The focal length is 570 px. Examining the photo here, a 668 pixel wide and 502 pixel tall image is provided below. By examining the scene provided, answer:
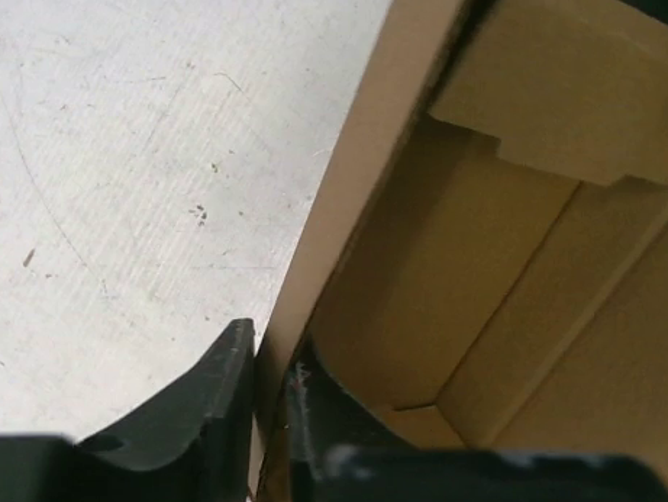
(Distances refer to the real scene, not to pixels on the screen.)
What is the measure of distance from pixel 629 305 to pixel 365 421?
9.3 cm

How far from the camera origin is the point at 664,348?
0.460 feet

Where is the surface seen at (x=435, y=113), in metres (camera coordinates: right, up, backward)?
(0.017, 0.023, -0.099)

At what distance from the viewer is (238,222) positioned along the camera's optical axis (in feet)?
0.986

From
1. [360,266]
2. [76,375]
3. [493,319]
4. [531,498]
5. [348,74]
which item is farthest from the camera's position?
[76,375]

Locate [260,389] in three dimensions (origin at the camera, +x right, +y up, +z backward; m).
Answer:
(-0.017, -0.032, -0.129)

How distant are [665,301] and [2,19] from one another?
0.368 m

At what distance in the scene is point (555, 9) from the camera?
0.093 metres

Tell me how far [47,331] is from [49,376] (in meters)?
0.026

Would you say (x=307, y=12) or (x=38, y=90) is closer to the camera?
(x=307, y=12)

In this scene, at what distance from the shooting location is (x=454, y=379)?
190 mm

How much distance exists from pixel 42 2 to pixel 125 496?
1.186 feet

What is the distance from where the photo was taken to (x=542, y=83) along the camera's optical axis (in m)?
0.102

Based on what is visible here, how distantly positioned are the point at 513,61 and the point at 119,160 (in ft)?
0.868

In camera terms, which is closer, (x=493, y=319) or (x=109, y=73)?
(x=493, y=319)

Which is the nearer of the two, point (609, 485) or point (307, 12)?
point (609, 485)

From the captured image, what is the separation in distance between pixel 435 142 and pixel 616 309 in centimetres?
6.3

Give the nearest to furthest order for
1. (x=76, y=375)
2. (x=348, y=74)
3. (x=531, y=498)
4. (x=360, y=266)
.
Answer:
(x=531, y=498) → (x=360, y=266) → (x=348, y=74) → (x=76, y=375)

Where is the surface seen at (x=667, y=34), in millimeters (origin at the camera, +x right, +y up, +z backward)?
(61, 40, -111)

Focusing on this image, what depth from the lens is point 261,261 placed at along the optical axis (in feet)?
0.976

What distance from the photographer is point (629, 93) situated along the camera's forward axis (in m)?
0.111

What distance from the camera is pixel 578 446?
157 mm

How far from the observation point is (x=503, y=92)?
0.100 metres
